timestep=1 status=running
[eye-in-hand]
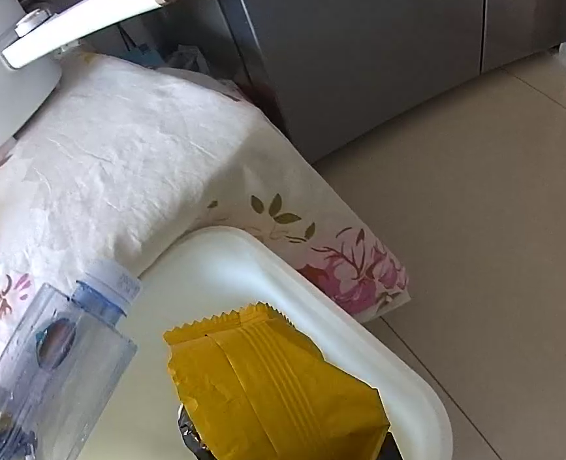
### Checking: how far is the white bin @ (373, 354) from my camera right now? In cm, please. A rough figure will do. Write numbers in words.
nineteen centimetres

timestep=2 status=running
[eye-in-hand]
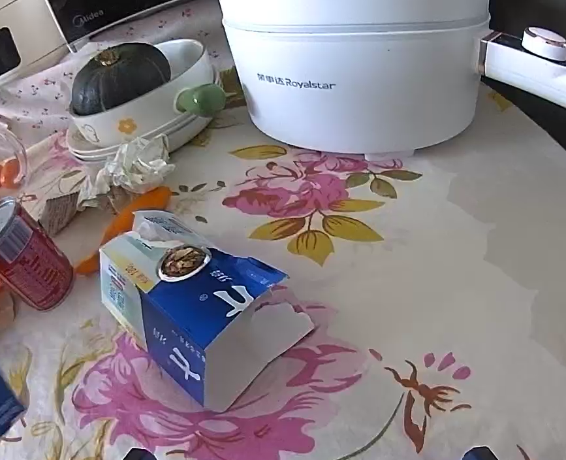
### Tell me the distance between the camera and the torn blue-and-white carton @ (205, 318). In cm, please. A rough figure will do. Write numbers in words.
eighteen centimetres

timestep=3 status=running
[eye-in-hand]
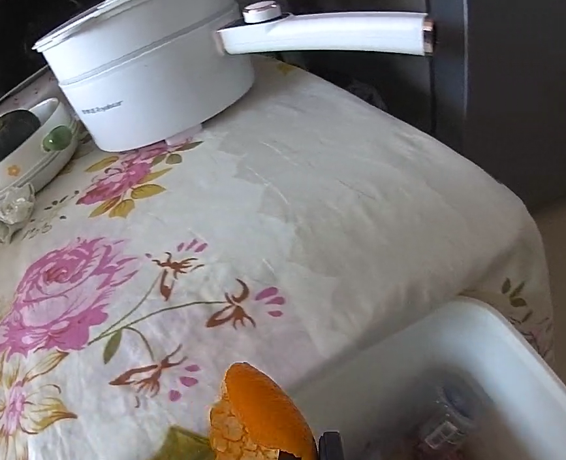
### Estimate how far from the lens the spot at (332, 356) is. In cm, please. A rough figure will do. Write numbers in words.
twenty-one centimetres

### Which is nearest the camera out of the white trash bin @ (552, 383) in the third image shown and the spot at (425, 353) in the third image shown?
the white trash bin @ (552, 383) in the third image shown

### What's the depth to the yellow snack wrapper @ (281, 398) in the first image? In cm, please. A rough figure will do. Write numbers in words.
ten centimetres

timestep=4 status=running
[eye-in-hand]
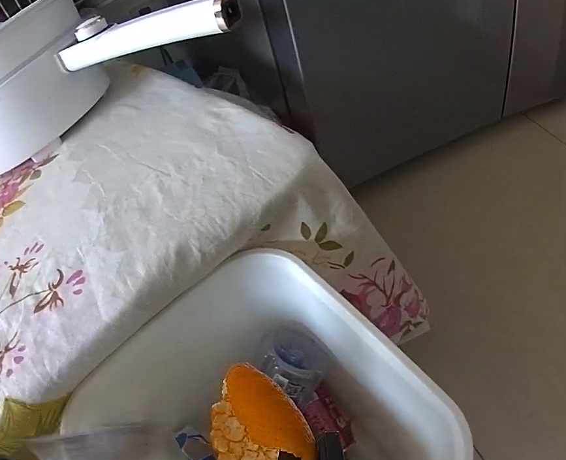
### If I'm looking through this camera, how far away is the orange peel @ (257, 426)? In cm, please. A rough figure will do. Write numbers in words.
eleven centimetres

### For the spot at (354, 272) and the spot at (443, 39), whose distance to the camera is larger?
the spot at (443, 39)

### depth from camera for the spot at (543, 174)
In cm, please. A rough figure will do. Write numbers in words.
sixty-four centimetres

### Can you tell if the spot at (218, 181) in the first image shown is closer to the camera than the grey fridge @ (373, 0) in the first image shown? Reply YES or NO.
YES

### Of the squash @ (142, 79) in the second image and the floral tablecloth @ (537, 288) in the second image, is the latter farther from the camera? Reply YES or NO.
NO

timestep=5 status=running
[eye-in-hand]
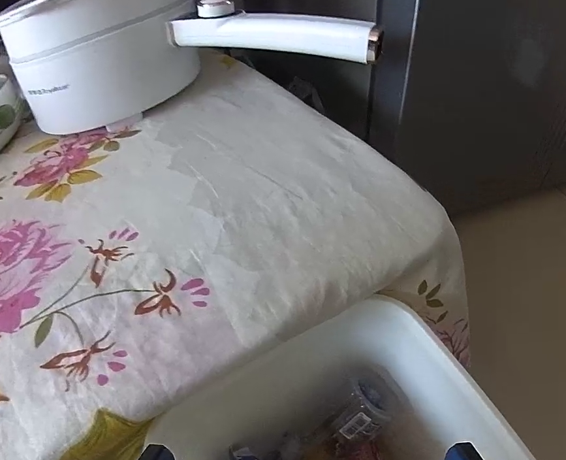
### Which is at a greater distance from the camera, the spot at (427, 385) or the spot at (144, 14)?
the spot at (144, 14)

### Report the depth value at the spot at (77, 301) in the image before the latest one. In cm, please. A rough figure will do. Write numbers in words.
twenty-five centimetres

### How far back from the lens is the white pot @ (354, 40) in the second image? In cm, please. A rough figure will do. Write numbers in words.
twenty-four centimetres

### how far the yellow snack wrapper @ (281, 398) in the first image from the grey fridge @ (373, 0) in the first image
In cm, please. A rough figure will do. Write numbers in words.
fifty-one centimetres

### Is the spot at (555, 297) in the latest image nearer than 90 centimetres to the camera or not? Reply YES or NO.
YES

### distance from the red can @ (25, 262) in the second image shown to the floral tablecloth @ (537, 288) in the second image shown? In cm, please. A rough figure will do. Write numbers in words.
thirty-four centimetres

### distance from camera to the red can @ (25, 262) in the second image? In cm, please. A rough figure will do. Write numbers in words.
twenty-four centimetres

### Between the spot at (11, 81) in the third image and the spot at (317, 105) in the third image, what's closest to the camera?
the spot at (317, 105) in the third image

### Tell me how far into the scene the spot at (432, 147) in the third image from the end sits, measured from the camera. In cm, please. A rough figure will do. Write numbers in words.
thirty-two centimetres

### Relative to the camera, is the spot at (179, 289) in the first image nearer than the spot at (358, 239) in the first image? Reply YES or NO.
YES

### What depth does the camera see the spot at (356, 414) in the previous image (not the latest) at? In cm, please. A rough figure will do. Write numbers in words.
thirty-five centimetres

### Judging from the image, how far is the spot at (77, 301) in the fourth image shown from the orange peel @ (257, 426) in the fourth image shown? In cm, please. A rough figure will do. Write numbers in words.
nineteen centimetres

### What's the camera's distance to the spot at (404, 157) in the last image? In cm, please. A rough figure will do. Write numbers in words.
fifty-one centimetres

